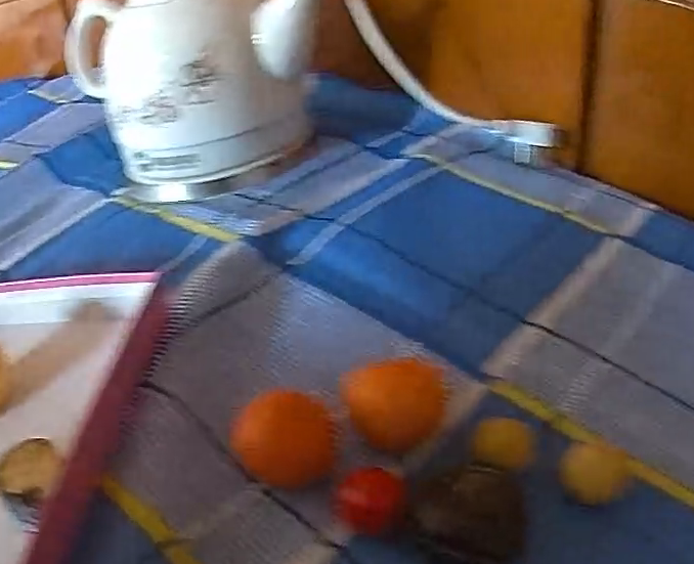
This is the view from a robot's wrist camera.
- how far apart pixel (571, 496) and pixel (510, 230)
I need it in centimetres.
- The estimated distance from pixel (510, 230) to pixel (571, 496) is 19.2cm.
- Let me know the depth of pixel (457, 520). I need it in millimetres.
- The camera is separated from pixel (457, 520) by 208mm.
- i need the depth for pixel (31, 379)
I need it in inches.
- The range from the camera to pixel (31, 379) is 12.3in.
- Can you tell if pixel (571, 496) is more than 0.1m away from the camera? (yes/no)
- yes
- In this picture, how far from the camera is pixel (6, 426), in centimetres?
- Pixel (6, 426) sits 28.6cm from the camera.
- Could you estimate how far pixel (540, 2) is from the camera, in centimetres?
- The distance between the lens and pixel (540, 2) is 41.7cm.
